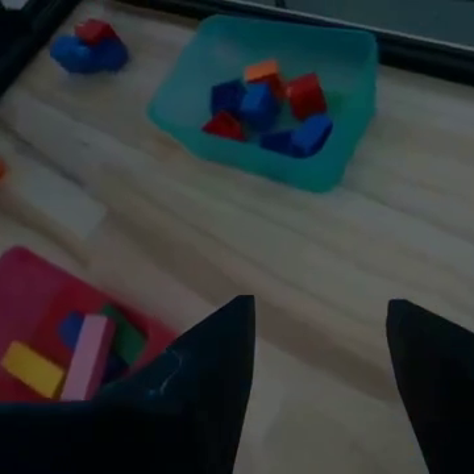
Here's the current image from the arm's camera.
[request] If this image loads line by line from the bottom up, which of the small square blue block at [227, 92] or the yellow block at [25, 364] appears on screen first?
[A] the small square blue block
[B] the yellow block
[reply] B
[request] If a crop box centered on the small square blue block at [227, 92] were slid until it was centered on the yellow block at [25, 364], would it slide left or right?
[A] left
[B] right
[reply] A
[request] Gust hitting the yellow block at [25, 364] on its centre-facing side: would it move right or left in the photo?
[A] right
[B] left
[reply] B
